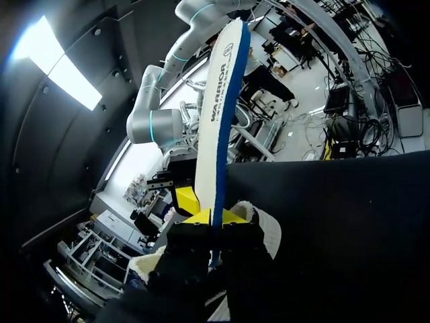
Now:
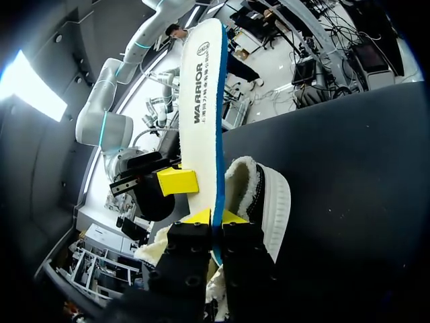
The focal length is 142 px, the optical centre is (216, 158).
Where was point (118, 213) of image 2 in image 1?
[135, 206]
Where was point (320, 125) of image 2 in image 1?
[324, 188]
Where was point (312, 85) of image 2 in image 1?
[343, 115]
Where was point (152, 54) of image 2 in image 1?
[191, 61]
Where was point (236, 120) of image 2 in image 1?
[266, 140]
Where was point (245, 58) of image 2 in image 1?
[283, 75]
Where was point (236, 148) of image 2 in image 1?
[249, 187]
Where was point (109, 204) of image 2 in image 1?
[128, 196]
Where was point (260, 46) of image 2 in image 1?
[298, 65]
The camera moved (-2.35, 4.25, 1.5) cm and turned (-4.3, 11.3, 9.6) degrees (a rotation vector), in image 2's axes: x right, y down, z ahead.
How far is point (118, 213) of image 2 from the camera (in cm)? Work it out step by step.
Match in image 1: (135, 206)
Lens distortion: too large to triangulate
Estimated depth ≈ 355.2 cm
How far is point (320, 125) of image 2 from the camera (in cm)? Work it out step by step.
Match in image 1: (324, 188)
Lens distortion: too large to triangulate
Estimated depth ≈ 12.7 cm
